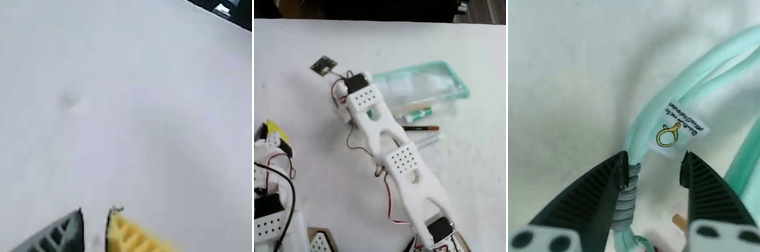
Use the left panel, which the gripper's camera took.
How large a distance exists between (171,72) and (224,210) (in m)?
0.143

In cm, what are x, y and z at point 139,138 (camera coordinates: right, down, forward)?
(1.0, 0.9, 31.9)

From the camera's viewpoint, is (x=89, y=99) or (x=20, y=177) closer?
(x=20, y=177)

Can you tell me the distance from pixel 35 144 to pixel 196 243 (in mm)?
116

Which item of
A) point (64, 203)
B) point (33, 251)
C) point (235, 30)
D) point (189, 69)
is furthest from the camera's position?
point (235, 30)

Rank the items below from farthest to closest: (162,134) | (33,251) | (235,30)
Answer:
(235,30), (162,134), (33,251)

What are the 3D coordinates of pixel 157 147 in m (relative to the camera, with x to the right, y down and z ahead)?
(0.022, 0.015, 0.317)

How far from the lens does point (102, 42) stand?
1.287ft

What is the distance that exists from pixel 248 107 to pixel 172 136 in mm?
89

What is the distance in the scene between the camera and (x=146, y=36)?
1.377ft

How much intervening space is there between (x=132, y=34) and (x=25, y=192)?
0.686 feet

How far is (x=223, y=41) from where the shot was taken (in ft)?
1.483

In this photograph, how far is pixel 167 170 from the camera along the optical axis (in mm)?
303

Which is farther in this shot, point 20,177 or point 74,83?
point 74,83

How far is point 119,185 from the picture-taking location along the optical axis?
11.10 inches

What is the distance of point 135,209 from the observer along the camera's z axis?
0.272 m

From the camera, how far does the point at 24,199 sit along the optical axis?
0.828 feet

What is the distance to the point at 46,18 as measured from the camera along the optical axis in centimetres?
39.3

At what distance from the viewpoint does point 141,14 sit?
446 millimetres

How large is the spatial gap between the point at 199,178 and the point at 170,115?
6.3 centimetres

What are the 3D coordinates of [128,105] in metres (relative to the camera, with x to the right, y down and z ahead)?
(0.002, -0.015, 0.342)

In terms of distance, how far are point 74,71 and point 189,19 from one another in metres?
0.166

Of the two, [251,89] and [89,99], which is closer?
[89,99]
